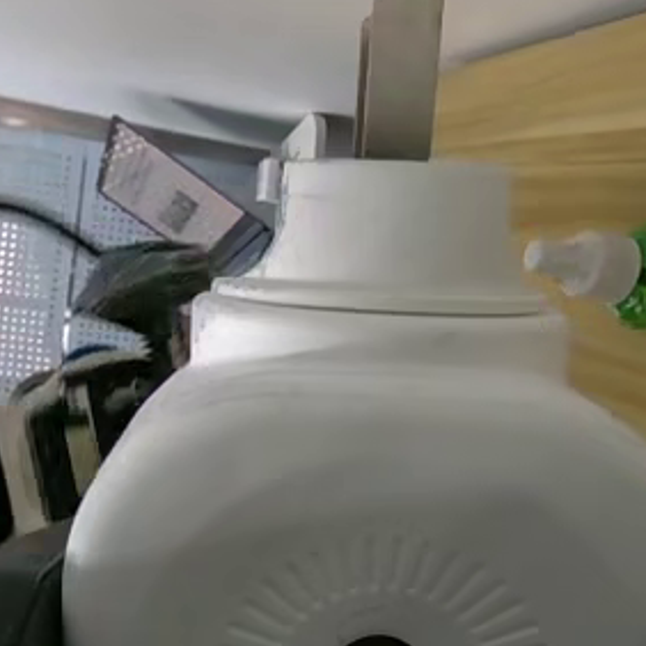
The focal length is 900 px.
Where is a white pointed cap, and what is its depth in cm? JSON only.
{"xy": [594, 264], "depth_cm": 34.7}
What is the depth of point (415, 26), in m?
0.08
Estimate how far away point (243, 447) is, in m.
0.07
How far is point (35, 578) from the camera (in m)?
0.08
